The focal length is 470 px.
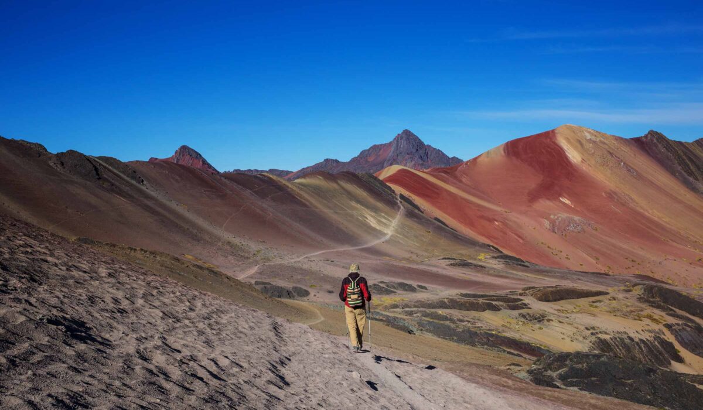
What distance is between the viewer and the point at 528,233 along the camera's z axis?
205 feet

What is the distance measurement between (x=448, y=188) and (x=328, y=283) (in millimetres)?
46841

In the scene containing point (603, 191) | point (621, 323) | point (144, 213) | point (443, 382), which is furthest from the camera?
point (603, 191)

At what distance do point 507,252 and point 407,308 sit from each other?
37112mm

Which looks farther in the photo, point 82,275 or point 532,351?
point 532,351

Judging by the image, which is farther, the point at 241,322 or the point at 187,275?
the point at 187,275

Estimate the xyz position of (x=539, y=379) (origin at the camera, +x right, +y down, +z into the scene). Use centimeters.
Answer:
(505, 467, 1270)

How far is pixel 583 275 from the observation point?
44.1 metres

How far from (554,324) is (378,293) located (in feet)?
32.1

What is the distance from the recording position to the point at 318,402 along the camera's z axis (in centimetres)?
681

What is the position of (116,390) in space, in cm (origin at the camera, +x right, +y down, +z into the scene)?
(-245, 193, 493)

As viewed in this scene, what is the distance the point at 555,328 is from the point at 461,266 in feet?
62.3

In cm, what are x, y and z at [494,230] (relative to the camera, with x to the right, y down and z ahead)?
(1866, 333, 6197)

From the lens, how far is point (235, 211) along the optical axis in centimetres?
4441

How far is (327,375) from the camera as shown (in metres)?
8.27

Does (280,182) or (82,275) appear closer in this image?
(82,275)

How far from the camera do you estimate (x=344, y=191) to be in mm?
59406

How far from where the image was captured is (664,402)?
1241 cm

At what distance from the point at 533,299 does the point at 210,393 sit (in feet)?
86.8

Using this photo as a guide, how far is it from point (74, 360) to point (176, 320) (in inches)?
138

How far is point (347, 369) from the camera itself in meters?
8.97

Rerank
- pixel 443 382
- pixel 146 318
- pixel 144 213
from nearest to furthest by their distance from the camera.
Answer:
pixel 146 318 < pixel 443 382 < pixel 144 213

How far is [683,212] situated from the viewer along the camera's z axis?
71.6 metres
